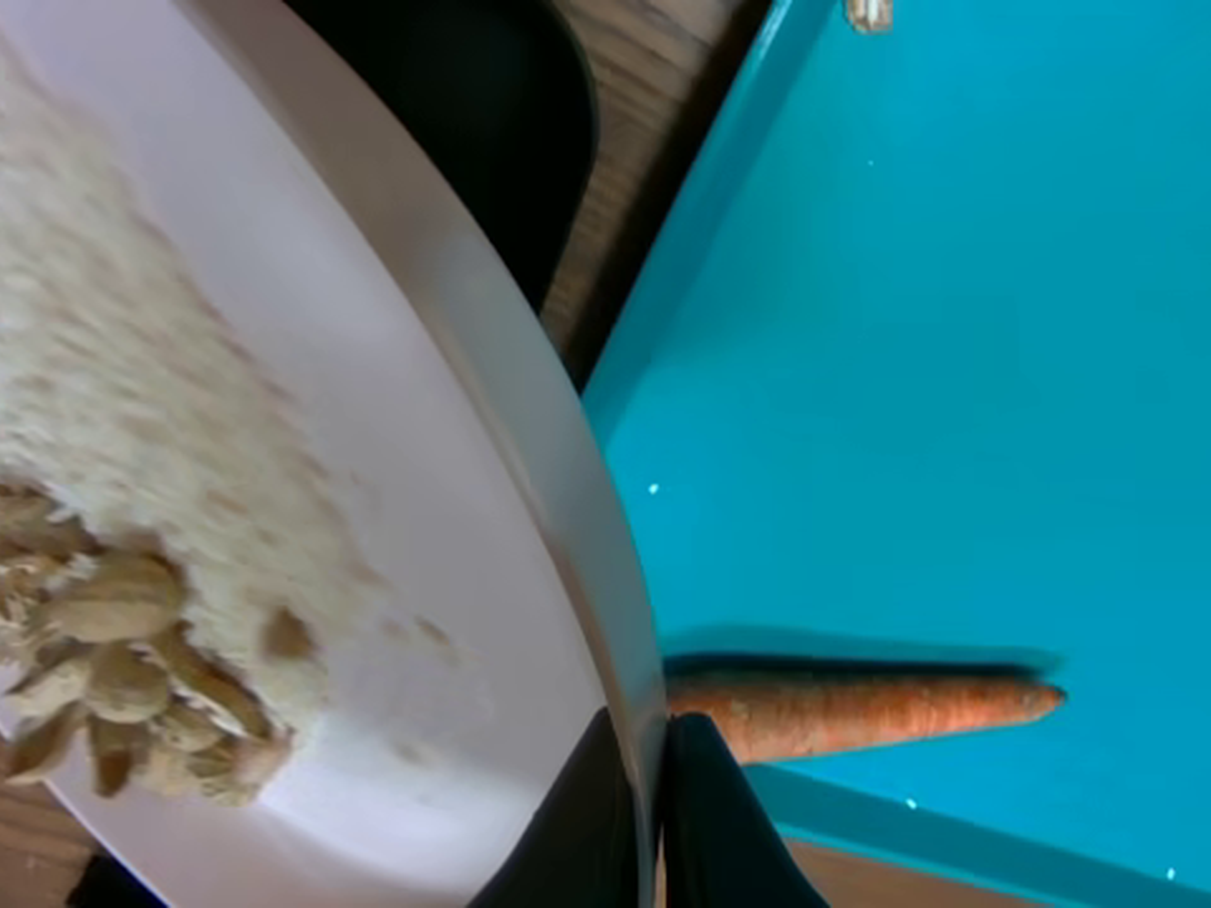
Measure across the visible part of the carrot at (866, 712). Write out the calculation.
Physical size ≈ 2.1 cm
Edge pixels: (866, 677), (866, 747)
Apparent size = 747 − 677 = 70 px
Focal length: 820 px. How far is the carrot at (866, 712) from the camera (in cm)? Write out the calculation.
Distance = focal length × physical size ÷ apparent size = 820 × 2.1 ÷ 70 = 24.6 cm
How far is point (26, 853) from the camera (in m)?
0.304
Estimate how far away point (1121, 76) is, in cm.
17.2
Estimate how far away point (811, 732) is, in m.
0.245
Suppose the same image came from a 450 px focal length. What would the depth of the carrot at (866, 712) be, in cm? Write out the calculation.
Distance = focal length × physical size ÷ apparent size = 450 × 2.1 ÷ 70 = 13.5 cm
